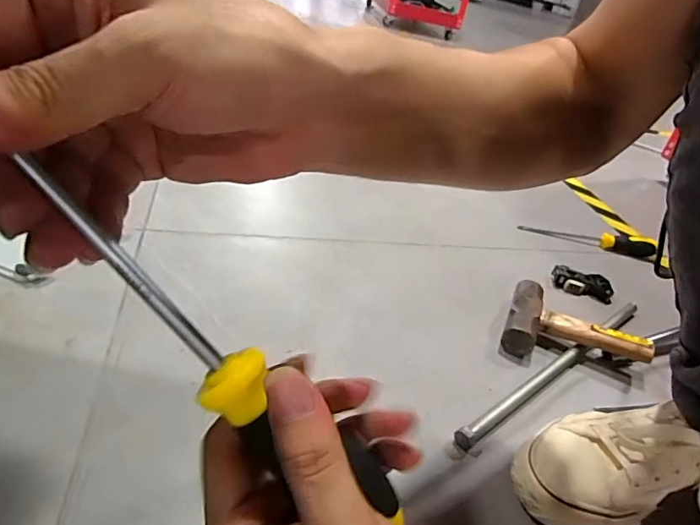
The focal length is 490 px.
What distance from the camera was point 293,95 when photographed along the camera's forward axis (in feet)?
0.56

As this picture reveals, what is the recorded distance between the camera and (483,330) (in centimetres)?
57.6

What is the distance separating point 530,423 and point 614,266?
42.9 centimetres

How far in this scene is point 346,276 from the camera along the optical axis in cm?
62.9

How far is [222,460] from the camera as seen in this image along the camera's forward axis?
191mm

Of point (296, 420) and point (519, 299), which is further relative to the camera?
point (519, 299)

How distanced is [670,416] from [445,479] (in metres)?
0.20

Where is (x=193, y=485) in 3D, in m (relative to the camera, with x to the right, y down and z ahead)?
(-0.108, 0.159, 0.369)

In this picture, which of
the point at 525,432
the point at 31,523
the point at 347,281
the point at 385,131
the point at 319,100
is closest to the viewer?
the point at 319,100

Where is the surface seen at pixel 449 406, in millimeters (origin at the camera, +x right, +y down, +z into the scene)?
(99, 141, 472)

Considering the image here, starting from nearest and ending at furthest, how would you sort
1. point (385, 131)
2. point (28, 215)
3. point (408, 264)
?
point (28, 215), point (385, 131), point (408, 264)

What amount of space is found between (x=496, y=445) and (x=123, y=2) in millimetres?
426

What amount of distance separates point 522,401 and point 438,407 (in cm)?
8.8

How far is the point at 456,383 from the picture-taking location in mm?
496

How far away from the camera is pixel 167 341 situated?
48.3 centimetres

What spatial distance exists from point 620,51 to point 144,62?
230mm

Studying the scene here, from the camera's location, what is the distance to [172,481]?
14.63 inches

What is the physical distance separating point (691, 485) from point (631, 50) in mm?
343

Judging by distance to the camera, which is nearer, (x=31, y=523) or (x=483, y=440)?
(x=31, y=523)

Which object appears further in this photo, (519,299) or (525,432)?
(519,299)

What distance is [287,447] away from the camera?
6.20 inches

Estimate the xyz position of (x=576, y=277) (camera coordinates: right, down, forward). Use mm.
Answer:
(326, 23, 666)

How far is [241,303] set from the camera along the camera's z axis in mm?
537
